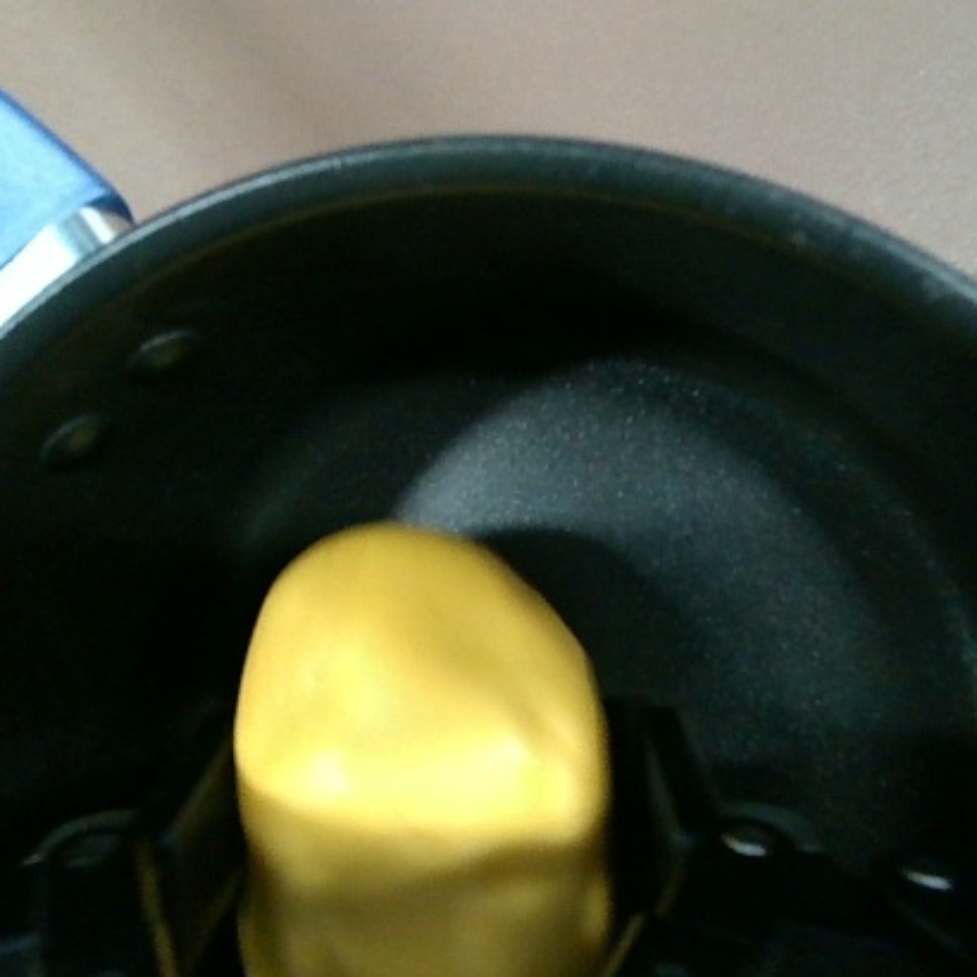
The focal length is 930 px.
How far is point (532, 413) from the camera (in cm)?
17.1
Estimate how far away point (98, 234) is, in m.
0.113
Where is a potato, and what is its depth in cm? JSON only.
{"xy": [418, 754], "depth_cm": 11.9}
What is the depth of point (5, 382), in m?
0.100
